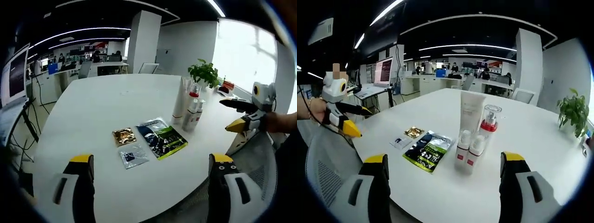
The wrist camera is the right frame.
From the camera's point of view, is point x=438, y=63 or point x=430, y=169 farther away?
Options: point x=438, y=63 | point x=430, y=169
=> point x=438, y=63
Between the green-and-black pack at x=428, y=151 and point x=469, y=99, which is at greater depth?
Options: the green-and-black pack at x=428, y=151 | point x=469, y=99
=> the green-and-black pack at x=428, y=151
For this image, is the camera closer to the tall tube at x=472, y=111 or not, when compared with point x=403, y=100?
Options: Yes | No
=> Yes
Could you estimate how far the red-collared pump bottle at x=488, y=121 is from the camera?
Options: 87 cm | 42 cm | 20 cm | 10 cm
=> 20 cm
